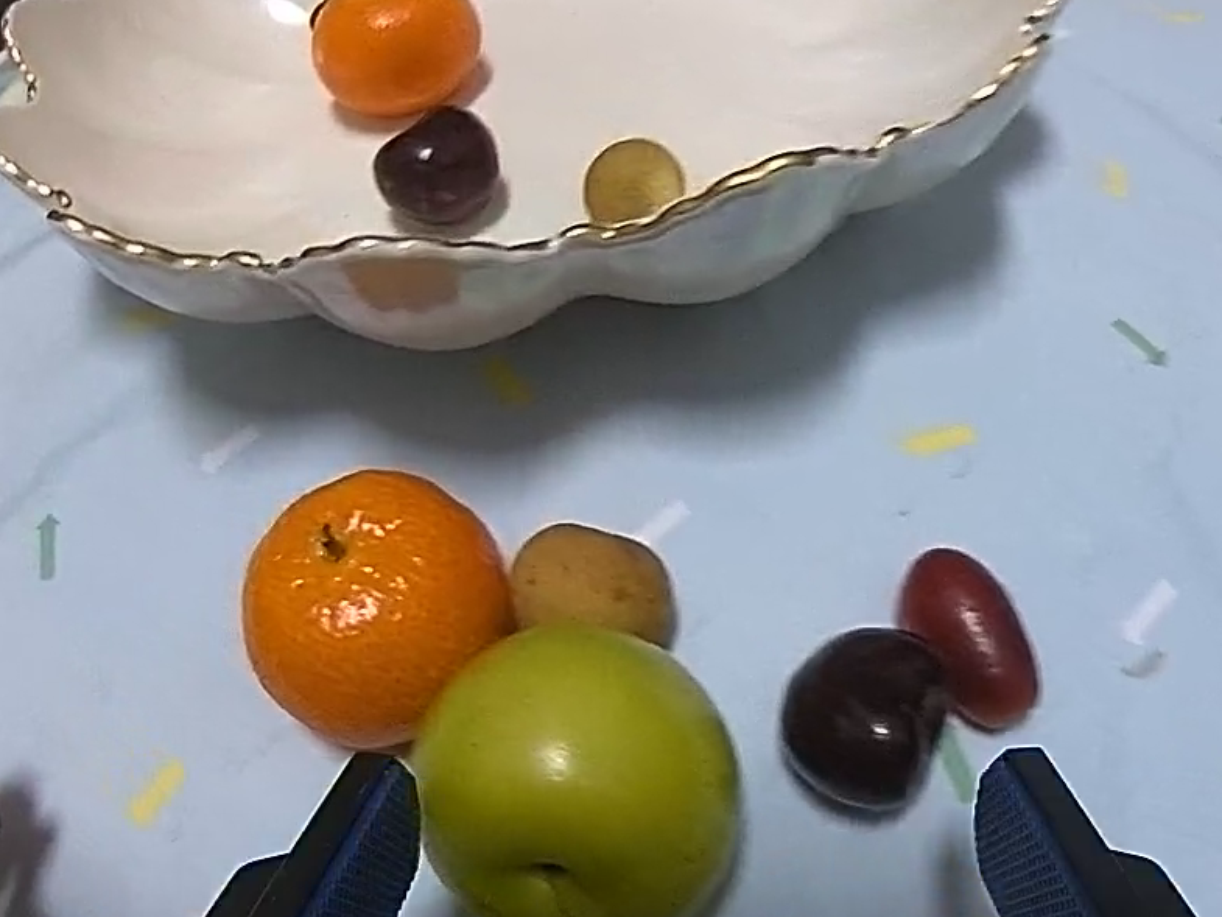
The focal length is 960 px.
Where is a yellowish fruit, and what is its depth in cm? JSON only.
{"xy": [632, 179], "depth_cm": 20.1}
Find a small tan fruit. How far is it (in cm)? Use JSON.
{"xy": [593, 587], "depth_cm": 15.3}
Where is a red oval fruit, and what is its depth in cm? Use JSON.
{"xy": [967, 637], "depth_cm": 15.6}
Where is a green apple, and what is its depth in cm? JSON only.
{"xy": [582, 793], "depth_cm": 11.6}
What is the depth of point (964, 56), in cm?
20.8
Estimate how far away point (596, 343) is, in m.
0.206
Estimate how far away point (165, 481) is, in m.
0.188
